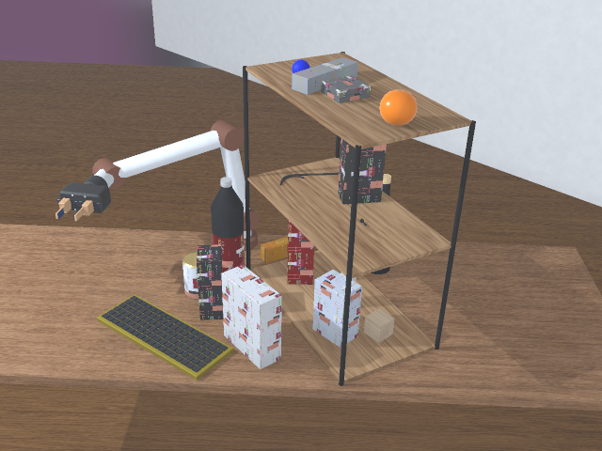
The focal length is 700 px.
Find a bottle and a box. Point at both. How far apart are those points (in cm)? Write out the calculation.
Bottle: pixel (228, 225), depth: about 187.9 cm
Box: pixel (334, 307), depth: about 170.9 cm
Gap across the image: about 34.0 cm
Depth gap = 187.9 - 170.9 = 17.0 cm
Straight-line distance = sqrt(gap across the image^2 + depth gap^2) = sqrt(34.0^2 + 17.0^2) = 38.0 cm
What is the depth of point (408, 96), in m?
1.390
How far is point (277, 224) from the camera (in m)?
3.986
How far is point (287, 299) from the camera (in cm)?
191.5
